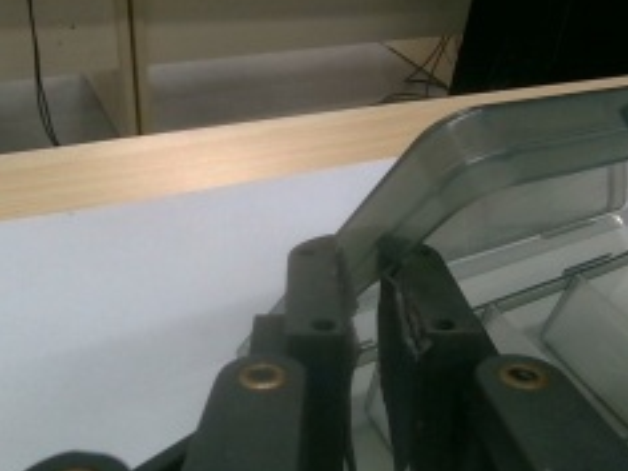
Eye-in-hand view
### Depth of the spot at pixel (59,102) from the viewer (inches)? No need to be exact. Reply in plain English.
I'd estimate 66 inches.

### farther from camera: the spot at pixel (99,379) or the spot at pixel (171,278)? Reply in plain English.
The spot at pixel (171,278) is deeper.

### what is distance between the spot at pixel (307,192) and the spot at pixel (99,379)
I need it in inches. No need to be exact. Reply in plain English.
They're about 6 inches apart.

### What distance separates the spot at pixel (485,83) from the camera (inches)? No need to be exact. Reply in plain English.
It's roughly 58 inches from the lens.

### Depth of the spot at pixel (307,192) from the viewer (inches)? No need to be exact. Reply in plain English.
Looks like 13 inches.

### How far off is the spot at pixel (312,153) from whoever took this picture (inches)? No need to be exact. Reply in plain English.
It's 16 inches away.

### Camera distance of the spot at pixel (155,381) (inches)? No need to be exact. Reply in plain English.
Roughly 9 inches from the viewpoint.

